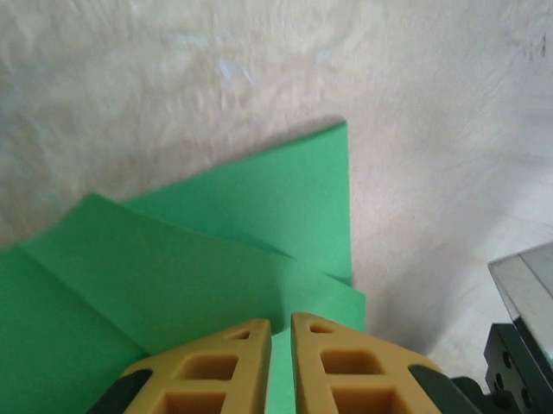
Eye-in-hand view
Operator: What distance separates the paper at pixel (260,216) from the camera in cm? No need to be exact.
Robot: 8
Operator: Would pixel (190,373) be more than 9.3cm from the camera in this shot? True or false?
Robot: False.
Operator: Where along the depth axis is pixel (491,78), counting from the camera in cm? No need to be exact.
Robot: 14
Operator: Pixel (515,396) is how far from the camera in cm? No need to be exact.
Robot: 13
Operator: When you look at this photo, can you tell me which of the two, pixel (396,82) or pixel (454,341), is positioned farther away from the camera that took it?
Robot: pixel (454,341)
